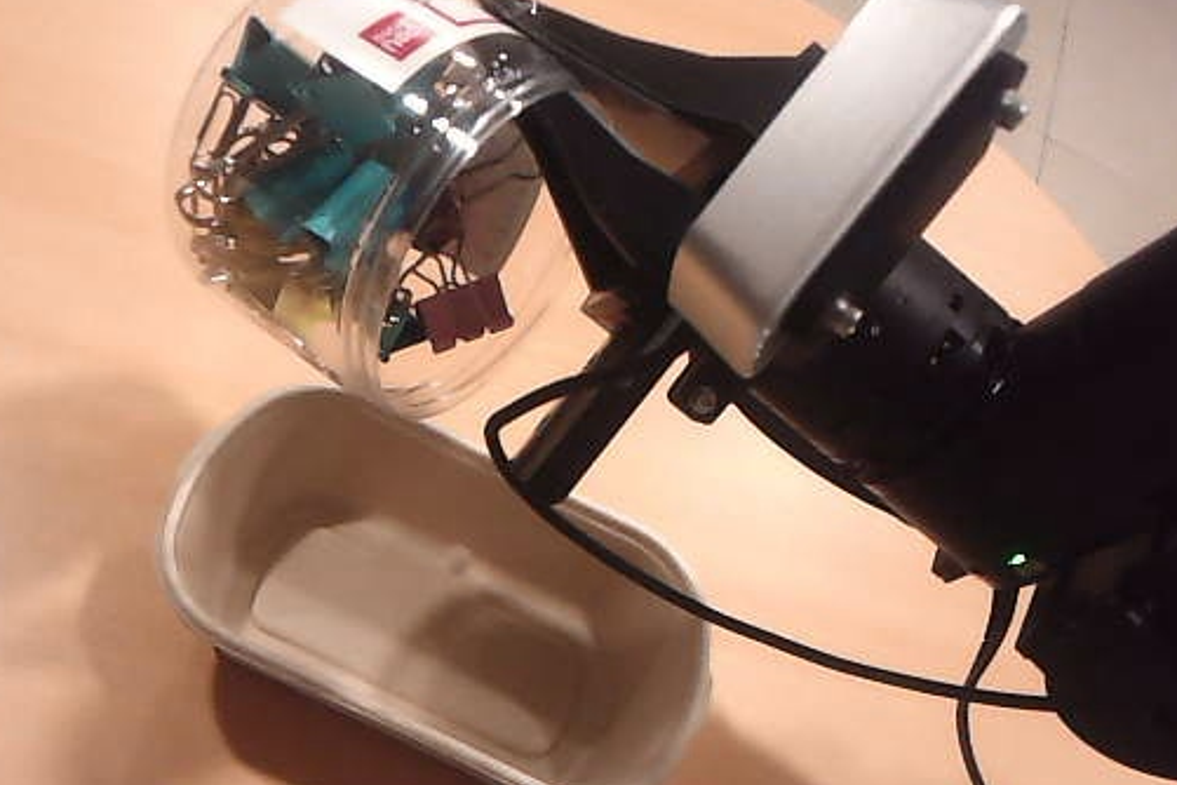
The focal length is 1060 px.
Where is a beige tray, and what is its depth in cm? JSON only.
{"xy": [348, 553], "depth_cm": 40.7}
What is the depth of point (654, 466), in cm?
48.1
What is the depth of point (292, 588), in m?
0.393
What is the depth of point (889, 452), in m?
0.276
